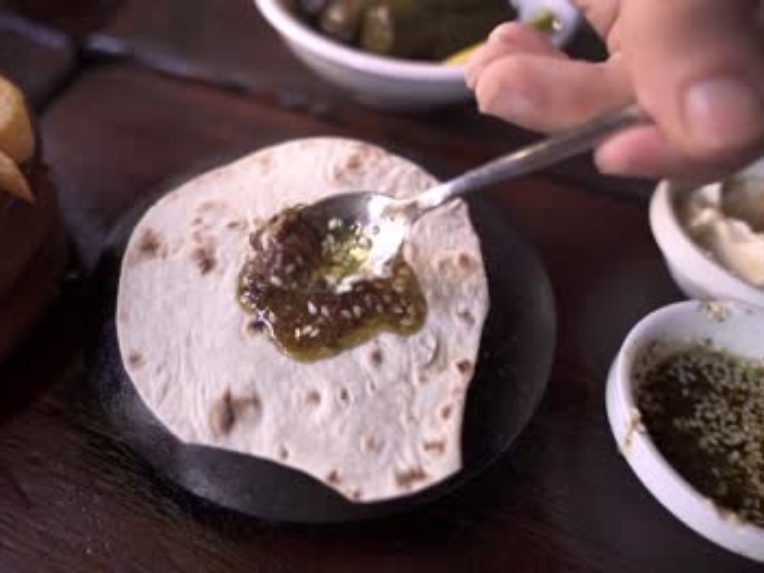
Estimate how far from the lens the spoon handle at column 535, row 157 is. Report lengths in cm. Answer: 52.6 cm
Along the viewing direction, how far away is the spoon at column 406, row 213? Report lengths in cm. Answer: 60.4 cm
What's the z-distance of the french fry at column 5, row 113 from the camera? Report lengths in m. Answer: 0.542 m
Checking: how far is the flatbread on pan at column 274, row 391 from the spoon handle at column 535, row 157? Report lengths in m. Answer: 0.148 m
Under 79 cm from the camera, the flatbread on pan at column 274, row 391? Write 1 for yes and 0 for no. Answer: 1
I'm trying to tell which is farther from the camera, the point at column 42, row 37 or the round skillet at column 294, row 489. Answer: The point at column 42, row 37
